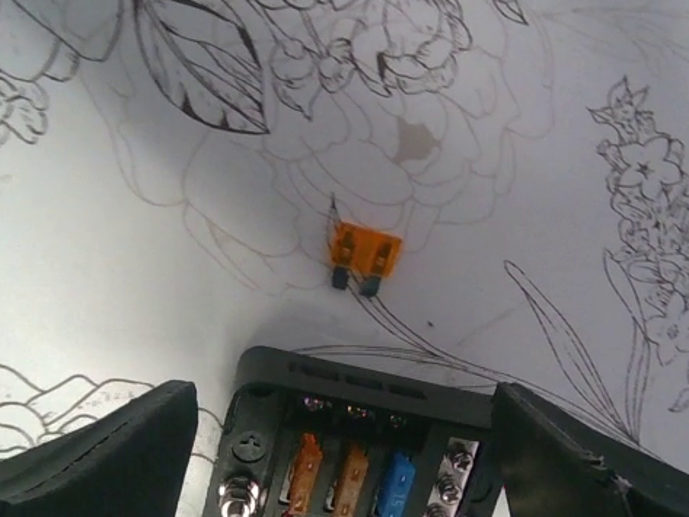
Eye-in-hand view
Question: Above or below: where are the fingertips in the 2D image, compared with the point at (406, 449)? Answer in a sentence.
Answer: In the 2D image, the fingertips are above the point at (406, 449).

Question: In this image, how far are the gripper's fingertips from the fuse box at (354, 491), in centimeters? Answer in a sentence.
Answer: Measured from the fingertips, the fuse box at (354, 491) is 2.7 centimetres away.

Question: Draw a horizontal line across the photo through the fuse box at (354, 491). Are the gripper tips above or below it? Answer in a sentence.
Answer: In the photo, the gripper tips are above the fuse box at (354, 491).

